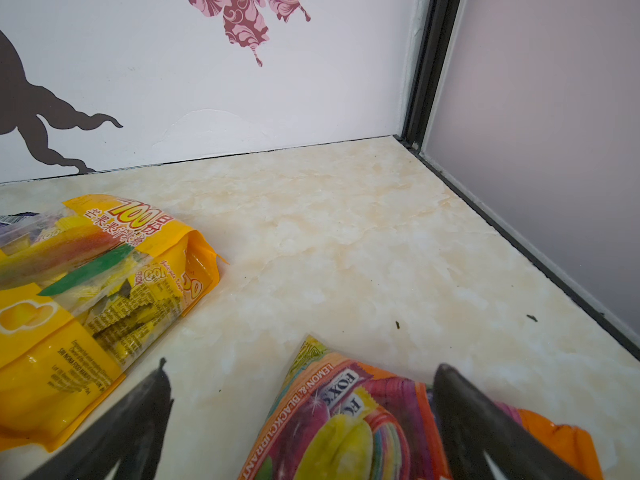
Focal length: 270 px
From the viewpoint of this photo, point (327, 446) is 5 inches away.
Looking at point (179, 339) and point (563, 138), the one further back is point (563, 138).
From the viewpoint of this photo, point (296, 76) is 16 inches away.
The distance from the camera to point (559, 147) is 11 inches.
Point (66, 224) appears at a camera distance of 8 inches.
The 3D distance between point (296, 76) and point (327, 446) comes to 17 inches.
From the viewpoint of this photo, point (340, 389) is 6 inches away.
